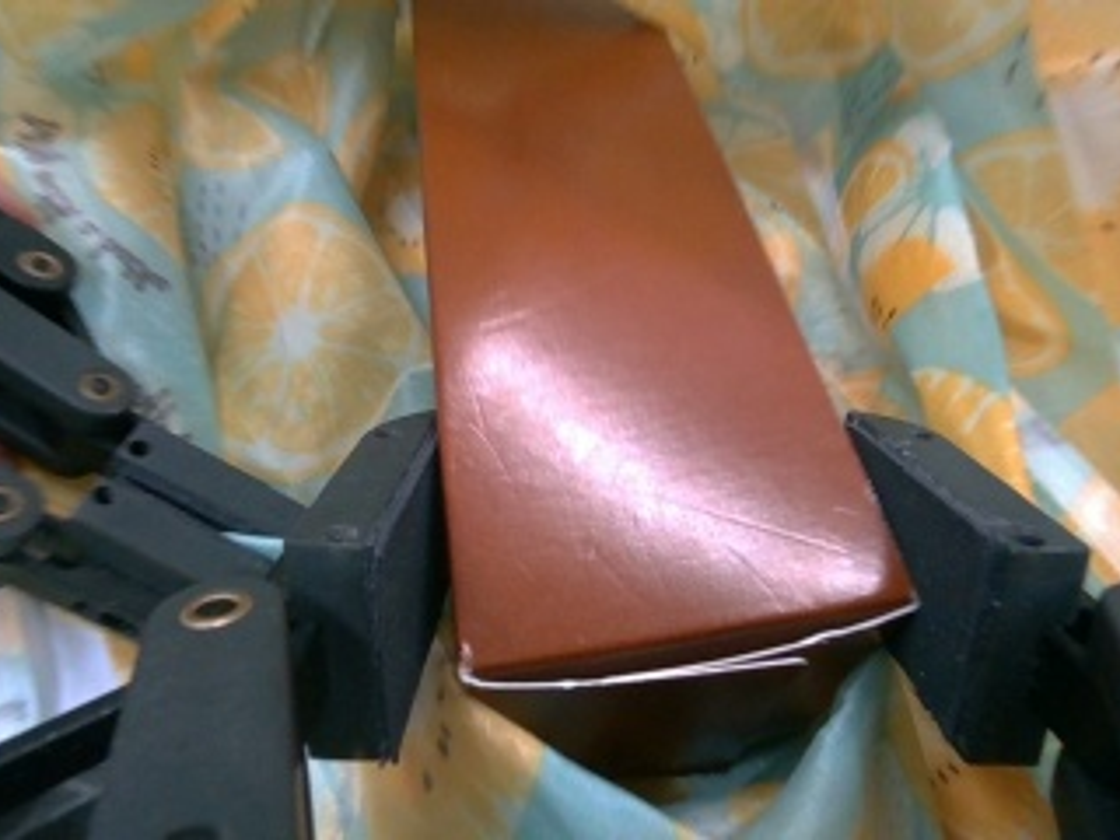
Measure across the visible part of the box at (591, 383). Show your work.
Real span: about 4.3 cm
Edge pixels: (439, 397), (808, 364)
Apparent span = sqrt((808 - 439)^2 + (397 - 364)^2) = 370 px
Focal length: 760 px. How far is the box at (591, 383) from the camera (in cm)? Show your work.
Distance from the camera = focal length * real span / apparent span = 760 * 4.3 / 370 = 8.8 cm
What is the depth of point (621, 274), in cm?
9.6
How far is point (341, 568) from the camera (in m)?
0.066
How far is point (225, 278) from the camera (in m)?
0.147
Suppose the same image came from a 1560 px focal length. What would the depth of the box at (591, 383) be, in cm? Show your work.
Distance from the camera = focal length * real span / apparent span = 1560 * 4.3 / 370 = 18.1 cm
